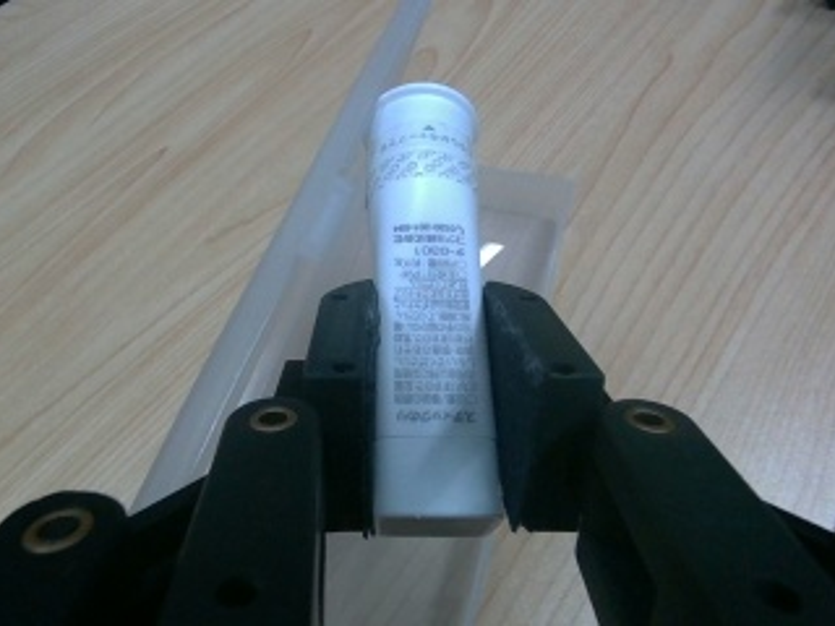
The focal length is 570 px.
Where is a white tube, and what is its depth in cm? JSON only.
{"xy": [439, 502], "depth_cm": 8.5}
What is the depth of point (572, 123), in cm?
23.1
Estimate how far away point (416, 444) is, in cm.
8.7
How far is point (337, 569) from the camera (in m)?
0.154
